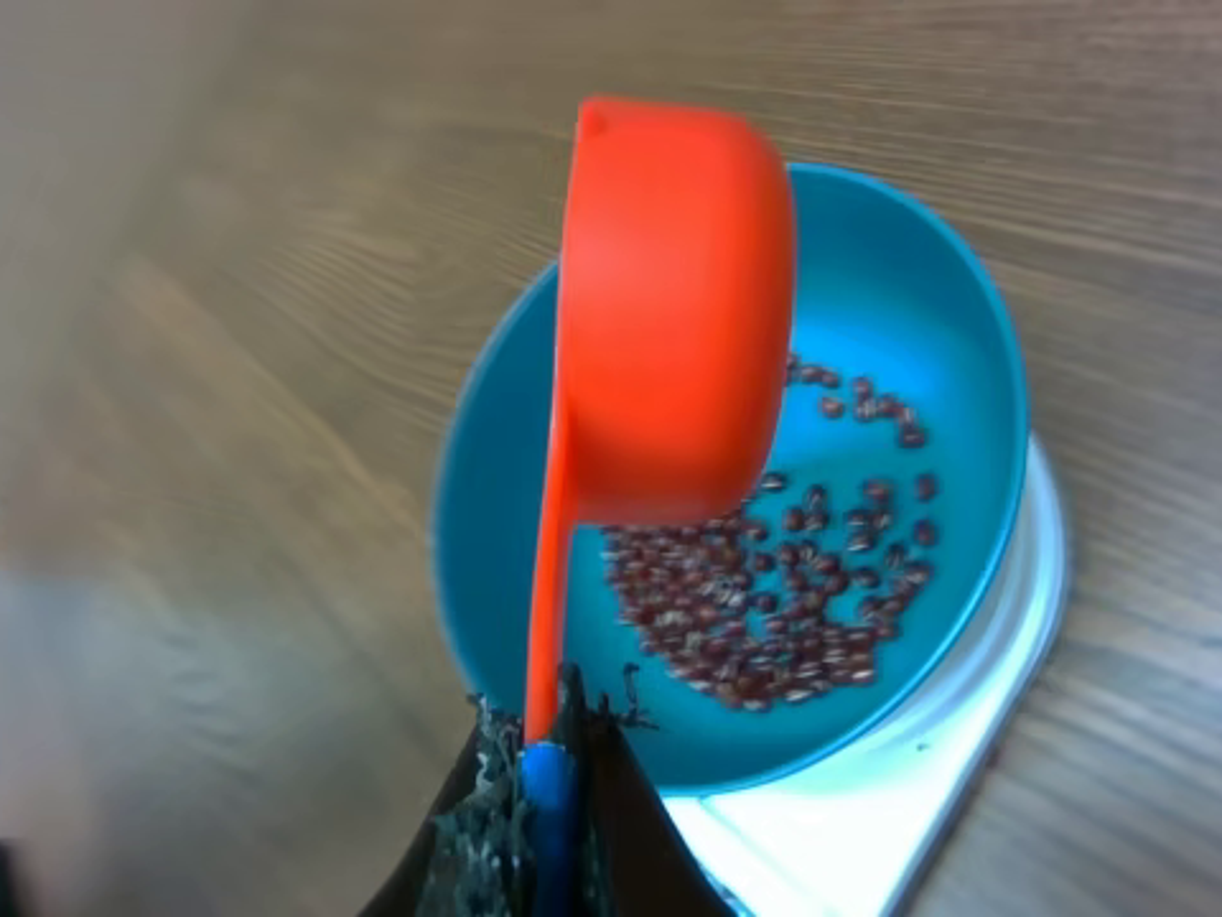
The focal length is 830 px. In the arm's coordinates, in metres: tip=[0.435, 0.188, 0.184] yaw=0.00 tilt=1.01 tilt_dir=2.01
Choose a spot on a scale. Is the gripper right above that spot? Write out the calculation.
Scale: pixel (813, 841)
Going straight down, the gripper lands at: (924, 809)
Error right in the picture ≈ -0.032 m
Error up in the picture ≈ -0.008 m
Picture right, in the arm's axes = (cos(yaw), sin(yaw)) = (cos(0.00), sin(0.00)) = (1.000, 0.000)
Picture up, in the arm's axes = (-sin(yaw), cos(yaw)) = (0.000, 1.000)
Move = error right * picture right + error up * picture up = -0.032 * (1.000, 0.000) + (-0.008) * (0.000, 1.000) = (-0.032, -0.008) m
Target = tip + move = (0.435, 0.188) + (-0.032, -0.008) = (0.403, 0.180) m
Distance to move = sqrt((-0.032)^2 + (-0.008)^2) = 0.033 m
Lined up (within 0.02 m)? 0.033 >= 0.02, so no
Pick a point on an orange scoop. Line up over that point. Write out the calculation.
Orange scoop: pixel (675, 245)
Going straight down, the gripper lands at: (924, 809)
Error right in the picture ≈ 0.022 m, ignoring height (the point only appears left of the landing spot because of the viewpoint)
Error up in the picture ≈ 0.056 m
Picture right, in the arm's axes = (cos(yaw), sin(yaw)) = (cos(0.00), sin(0.00)) = (1.000, 0.000)
Picture up, in the arm's axes = (-sin(yaw), cos(yaw)) = (0.000, 1.000)
Move = error right * picture right + error up * picture up = 0.022 * (1.000, 0.000) + 0.056 * (0.000, 1.000) = (0.022, 0.056) m
Target = tip + move = (0.435, 0.188) + (0.022, 0.056) = (0.457, 0.244) m
Distance to move = sqrt(0.022^2 + 0.056^2) = 0.060 m
Lined up before the move (within 0.02 m)? 0.060 >= 0.02, so no
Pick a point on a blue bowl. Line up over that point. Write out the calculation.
Blue bowl: pixel (902, 317)
Going straight down, the gripper lands at: (924, 809)
Error right in the picture ≈ 0.025 m, ignoring height (the point only appears left of the landing spot because of the viewpoint)
Error up in the picture ≈ 0.125 m
Picture right, in the arm's axes = (cos(yaw), sin(yaw)) = (cos(0.00), sin(0.00)) = (1.000, 0.000)
Picture up, in the arm's axes = (-sin(yaw), cos(yaw)) = (0.000, 1.000)
Move = error right * picture right + error up * picture up = 0.025 * (1.000, 0.000) + 0.125 * (0.000, 1.000) = (0.025, 0.125) m
Target = tip + move = (0.435, 0.188) + (0.025, 0.125) = (0.460, 0.313) m
Distance to move = sqrt(0.025^2 + 0.125^2) = 0.127 m
Lined up before the move (within 0.02 m)? 0.127 >= 0.02, so no
